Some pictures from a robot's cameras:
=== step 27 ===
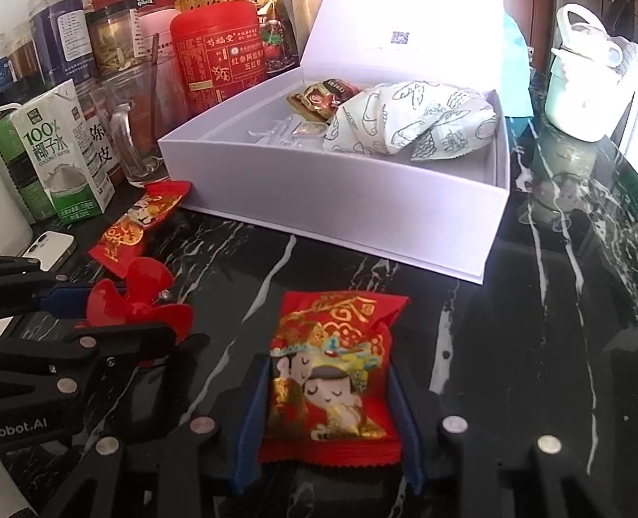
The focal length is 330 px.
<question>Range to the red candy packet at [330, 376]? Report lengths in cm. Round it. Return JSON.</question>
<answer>{"answer_cm": 10}</answer>
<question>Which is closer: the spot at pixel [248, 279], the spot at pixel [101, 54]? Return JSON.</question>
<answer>{"answer": "spot at pixel [248, 279]"}</answer>
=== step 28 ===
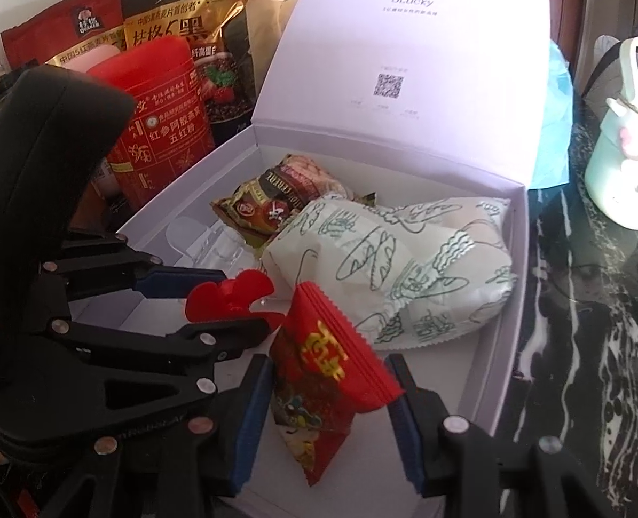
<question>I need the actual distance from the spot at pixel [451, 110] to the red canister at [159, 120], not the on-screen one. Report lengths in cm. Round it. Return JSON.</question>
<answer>{"answer_cm": 21}</answer>
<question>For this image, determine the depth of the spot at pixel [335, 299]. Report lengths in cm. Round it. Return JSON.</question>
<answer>{"answer_cm": 14}</answer>
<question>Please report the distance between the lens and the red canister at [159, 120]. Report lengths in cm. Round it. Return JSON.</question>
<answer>{"answer_cm": 21}</answer>
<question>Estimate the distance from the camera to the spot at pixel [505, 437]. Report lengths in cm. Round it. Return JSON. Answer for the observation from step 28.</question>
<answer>{"answer_cm": 13}</answer>
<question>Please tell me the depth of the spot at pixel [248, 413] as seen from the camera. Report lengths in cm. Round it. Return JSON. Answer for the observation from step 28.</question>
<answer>{"answer_cm": 8}</answer>
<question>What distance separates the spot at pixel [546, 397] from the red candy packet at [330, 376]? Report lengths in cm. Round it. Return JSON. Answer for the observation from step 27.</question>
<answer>{"answer_cm": 10}</answer>
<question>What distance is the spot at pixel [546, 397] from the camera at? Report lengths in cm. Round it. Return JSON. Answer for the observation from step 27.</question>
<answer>{"answer_cm": 11}</answer>
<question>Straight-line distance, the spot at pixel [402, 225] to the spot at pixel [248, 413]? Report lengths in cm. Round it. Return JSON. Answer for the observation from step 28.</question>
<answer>{"answer_cm": 10}</answer>
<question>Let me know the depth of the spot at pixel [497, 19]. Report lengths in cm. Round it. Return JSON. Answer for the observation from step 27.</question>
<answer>{"answer_cm": 25}</answer>
